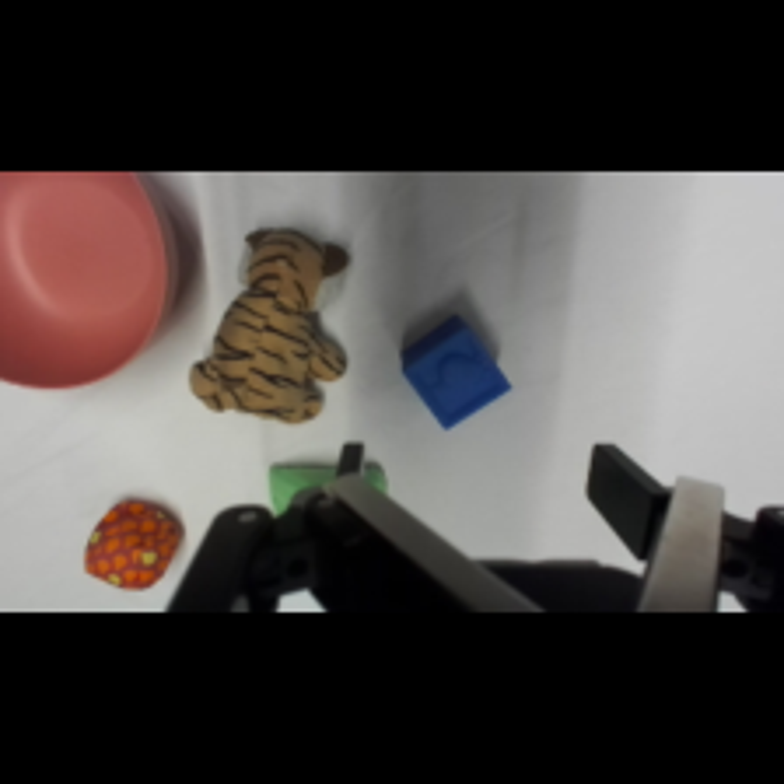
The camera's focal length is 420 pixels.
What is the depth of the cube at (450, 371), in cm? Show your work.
True size ≈ 5.5 cm
Edges: (417, 394), (484, 350)
Apparent size = sqrt((484 - 417)^2 + (394 - 350)^2) = 80 px
Depth = focal length * true size / apparent size = 420 * 5.5 / 80 = 28.9 cm
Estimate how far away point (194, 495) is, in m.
0.37
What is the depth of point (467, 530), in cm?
38.8
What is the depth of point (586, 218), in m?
0.31
